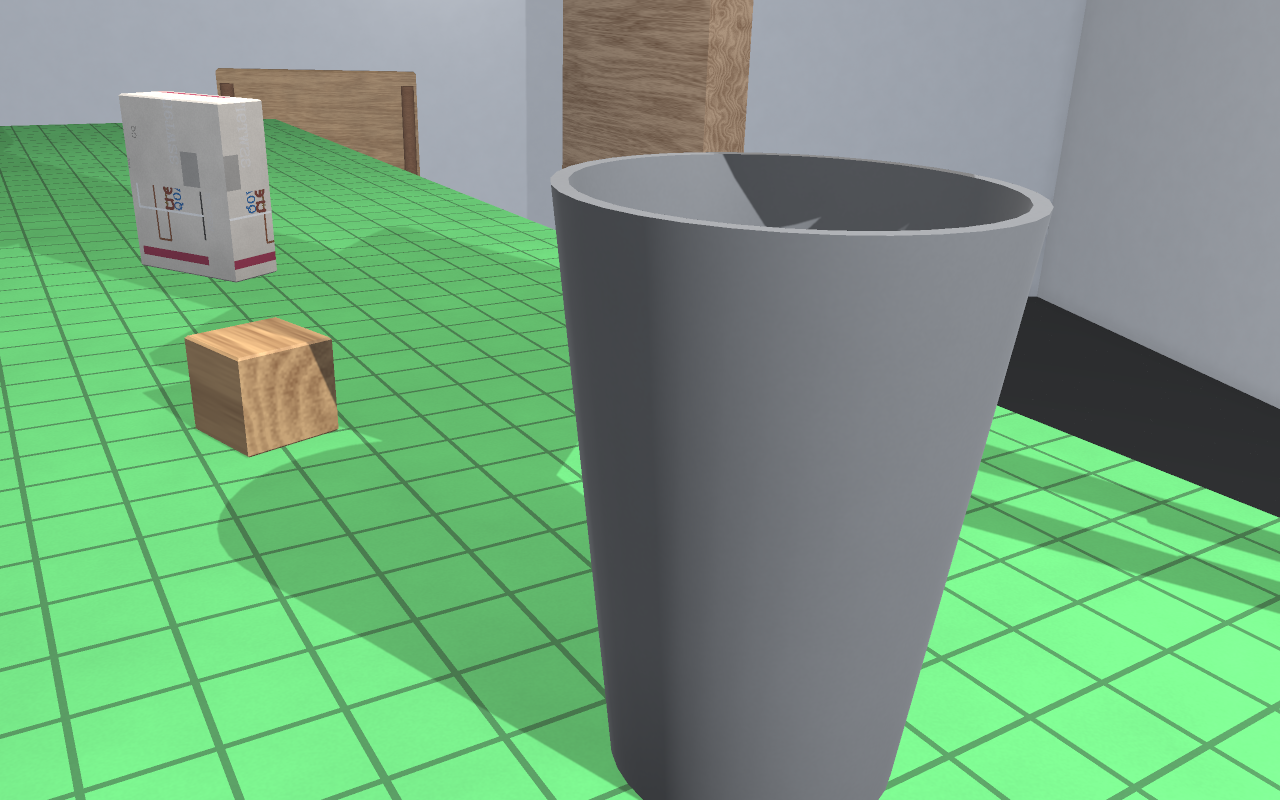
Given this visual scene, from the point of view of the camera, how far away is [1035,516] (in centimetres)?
31.8

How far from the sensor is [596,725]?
8.64 inches

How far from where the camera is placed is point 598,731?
0.714 feet

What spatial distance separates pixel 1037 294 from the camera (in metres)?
4.056

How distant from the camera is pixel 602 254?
0.156 metres

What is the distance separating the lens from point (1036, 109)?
12.429 feet

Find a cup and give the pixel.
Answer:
(779, 446)

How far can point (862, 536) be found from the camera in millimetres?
162

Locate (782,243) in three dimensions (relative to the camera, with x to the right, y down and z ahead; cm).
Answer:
(1.9, -2.1, 14.0)

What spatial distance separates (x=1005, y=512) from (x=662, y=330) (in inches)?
8.02

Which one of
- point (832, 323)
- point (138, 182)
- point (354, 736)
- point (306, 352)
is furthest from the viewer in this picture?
point (138, 182)

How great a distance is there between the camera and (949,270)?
0.475 feet

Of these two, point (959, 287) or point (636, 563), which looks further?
point (636, 563)

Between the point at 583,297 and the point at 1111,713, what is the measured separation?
15.4 cm

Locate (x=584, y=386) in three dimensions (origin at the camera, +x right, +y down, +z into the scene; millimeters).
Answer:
(-9, -2, 173)

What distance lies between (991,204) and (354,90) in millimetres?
2339

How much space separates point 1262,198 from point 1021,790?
3.308 m

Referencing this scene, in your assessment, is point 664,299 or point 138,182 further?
point 138,182
